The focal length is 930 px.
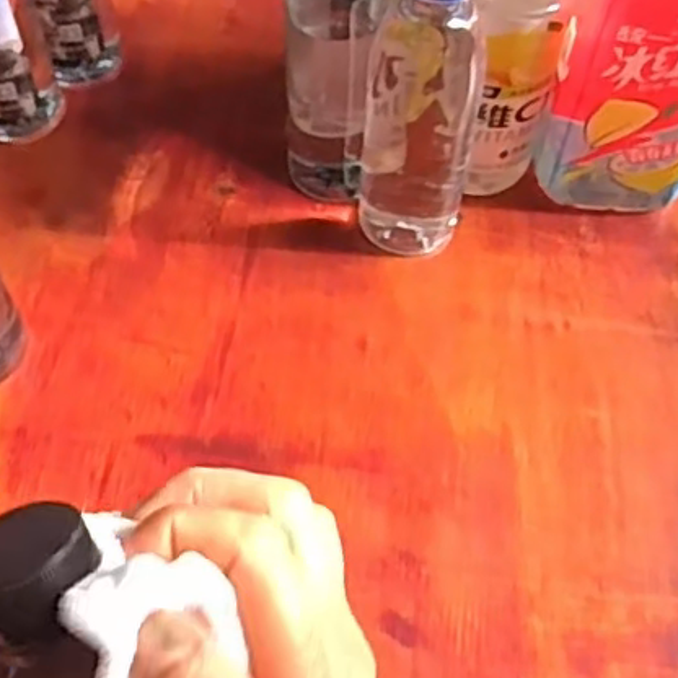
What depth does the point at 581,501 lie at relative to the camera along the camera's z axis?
17.25 inches

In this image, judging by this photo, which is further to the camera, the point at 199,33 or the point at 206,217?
the point at 199,33

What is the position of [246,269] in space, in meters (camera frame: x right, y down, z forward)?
(-0.050, -0.038, 0.500)

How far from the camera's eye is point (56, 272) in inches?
19.62

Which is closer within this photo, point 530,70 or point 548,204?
point 530,70

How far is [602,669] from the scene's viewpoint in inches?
15.85

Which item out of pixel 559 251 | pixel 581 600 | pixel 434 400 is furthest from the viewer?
pixel 559 251

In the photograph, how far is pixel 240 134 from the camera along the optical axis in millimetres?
547

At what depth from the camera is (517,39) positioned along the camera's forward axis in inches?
16.58

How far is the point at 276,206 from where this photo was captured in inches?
20.58

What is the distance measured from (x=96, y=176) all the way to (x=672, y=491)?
13.90 inches

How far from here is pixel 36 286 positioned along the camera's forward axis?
1.618 feet

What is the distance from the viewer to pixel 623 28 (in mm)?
410

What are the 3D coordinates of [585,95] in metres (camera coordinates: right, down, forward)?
(0.123, -0.122, 0.451)

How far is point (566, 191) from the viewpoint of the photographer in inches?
20.03

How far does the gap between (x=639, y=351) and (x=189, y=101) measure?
0.304 meters

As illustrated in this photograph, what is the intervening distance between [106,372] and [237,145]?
6.31 inches

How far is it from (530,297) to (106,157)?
0.258 meters

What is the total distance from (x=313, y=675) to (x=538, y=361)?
282 millimetres

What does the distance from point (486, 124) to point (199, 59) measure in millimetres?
215

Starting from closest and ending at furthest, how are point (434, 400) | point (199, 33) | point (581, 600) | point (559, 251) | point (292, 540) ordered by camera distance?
point (292, 540) < point (581, 600) < point (434, 400) < point (559, 251) < point (199, 33)

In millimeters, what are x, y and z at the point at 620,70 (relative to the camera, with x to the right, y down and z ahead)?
(135, -128, 431)
